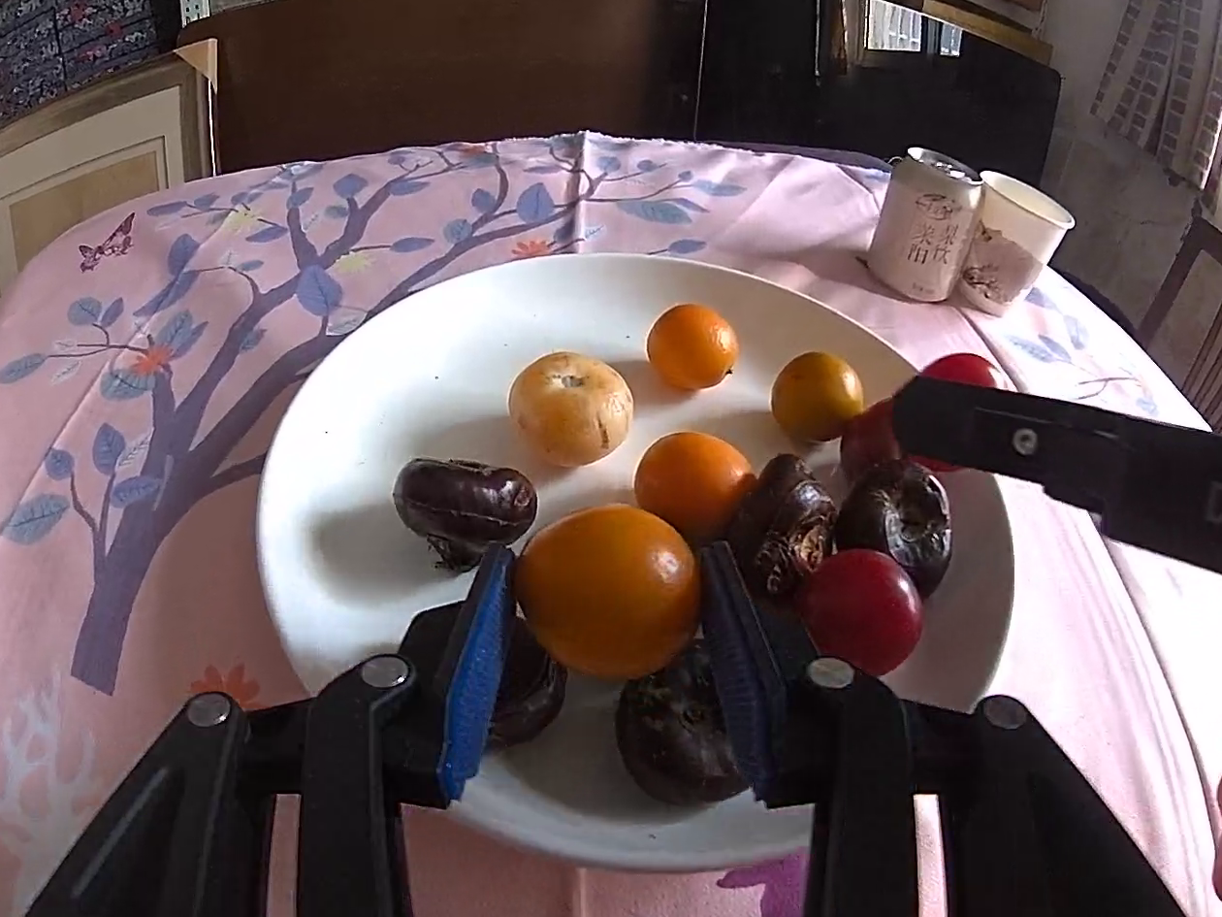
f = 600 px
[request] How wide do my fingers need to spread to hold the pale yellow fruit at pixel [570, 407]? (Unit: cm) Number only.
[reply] 3.9
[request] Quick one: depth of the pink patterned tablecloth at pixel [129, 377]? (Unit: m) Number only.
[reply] 0.238
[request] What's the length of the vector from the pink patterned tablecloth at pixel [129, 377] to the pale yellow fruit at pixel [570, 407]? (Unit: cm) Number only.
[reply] 24.1
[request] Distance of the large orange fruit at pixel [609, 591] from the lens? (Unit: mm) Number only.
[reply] 108
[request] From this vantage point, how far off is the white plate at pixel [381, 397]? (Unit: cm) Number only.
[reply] 21.7
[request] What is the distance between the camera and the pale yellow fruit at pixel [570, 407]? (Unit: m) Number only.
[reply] 0.196
